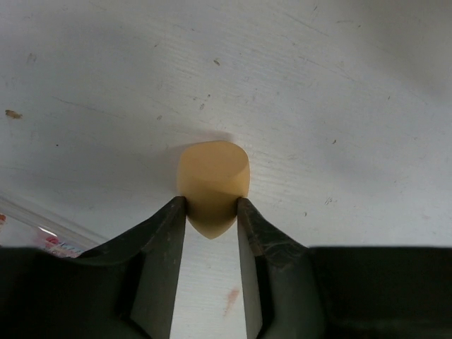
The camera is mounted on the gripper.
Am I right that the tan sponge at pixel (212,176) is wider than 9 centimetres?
No.

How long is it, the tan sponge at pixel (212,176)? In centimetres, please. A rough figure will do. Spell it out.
Six centimetres.

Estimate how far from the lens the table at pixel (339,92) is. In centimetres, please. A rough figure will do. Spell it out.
Seventeen centimetres.

